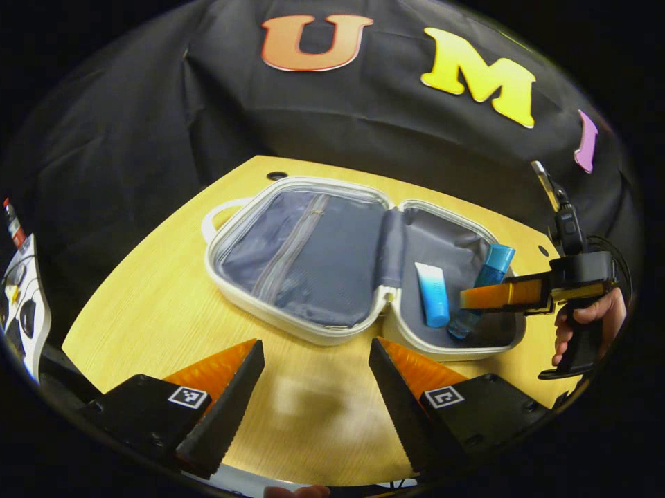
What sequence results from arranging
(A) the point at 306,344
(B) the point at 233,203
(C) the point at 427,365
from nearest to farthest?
(C) the point at 427,365, (A) the point at 306,344, (B) the point at 233,203

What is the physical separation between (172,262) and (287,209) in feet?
0.658

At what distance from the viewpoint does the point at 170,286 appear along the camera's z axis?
0.236m

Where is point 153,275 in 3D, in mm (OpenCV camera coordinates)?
(-259, 44, 240)

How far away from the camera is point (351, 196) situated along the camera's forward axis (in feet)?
1.201

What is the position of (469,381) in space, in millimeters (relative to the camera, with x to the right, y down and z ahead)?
(63, 67, 67)

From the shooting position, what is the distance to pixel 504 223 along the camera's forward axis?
514 millimetres

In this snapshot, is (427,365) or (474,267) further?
(474,267)

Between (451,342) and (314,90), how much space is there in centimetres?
65.2

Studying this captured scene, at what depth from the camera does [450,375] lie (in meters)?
0.084

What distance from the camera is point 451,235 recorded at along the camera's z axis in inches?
14.71

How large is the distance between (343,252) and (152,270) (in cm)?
28.5

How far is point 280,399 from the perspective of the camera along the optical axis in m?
0.166

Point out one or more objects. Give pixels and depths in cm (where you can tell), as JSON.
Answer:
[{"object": "white handle", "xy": [219, 210], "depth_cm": 29.6}, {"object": "blue-and-white tube", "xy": [432, 294], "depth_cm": 27.6}, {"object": "wooden desk", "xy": [156, 318], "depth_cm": 19.8}, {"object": "small white suitcase", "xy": [302, 259], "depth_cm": 26.0}, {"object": "blue bottle", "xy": [489, 273]}]

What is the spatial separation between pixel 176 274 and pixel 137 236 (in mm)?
485

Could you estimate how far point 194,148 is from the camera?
525 millimetres

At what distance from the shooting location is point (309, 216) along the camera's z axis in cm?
31.9

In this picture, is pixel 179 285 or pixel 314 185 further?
pixel 314 185
